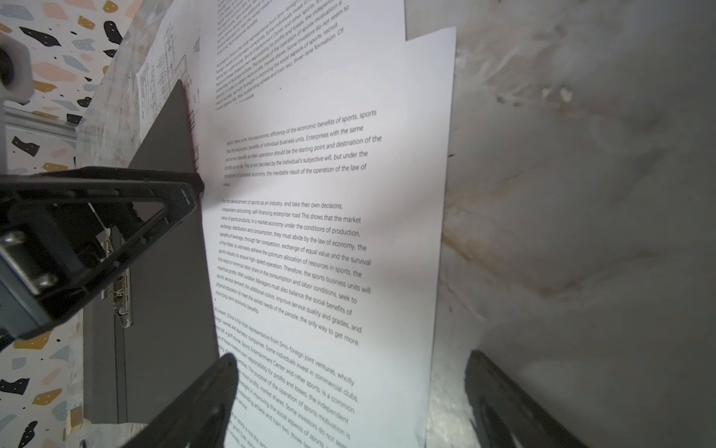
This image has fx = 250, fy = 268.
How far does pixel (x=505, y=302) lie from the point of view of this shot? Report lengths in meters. Approx. 0.091 meters
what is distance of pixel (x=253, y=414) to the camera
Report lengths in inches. Approx. 6.7 inches
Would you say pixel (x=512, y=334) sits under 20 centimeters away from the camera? Yep
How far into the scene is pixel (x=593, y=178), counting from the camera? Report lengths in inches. Approx. 3.1 inches
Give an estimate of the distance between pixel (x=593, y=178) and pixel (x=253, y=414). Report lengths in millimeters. Approx. 218 millimeters
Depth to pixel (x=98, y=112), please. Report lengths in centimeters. Approx. 49.6 centimeters
